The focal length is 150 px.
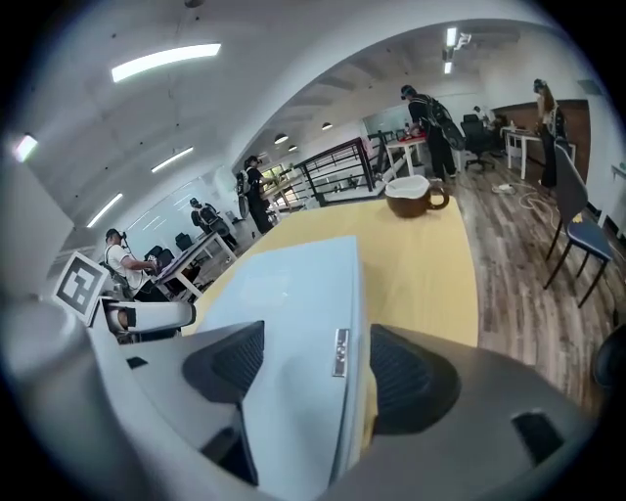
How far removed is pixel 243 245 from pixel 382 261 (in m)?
3.737

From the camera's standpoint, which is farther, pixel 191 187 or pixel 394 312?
pixel 191 187

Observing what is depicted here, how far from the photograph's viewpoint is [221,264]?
3012 millimetres

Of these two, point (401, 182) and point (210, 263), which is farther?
point (210, 263)

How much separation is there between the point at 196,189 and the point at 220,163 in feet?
4.080

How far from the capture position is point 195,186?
12.812ft

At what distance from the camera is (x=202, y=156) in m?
3.689

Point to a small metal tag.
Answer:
[338,351]

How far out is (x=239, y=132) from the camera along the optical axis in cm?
312.6

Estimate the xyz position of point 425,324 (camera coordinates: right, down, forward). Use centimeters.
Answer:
(12.8, 8.4, 13.8)

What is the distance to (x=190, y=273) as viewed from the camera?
184.9 cm

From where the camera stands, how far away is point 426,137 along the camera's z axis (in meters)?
1.626

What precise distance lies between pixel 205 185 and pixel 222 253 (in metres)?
2.755

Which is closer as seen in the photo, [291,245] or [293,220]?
[291,245]

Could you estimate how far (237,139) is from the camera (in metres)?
3.355

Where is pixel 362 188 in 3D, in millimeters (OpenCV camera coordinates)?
(929, -1267, 2729)

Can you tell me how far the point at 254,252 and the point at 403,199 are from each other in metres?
0.476

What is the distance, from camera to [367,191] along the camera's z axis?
2520mm
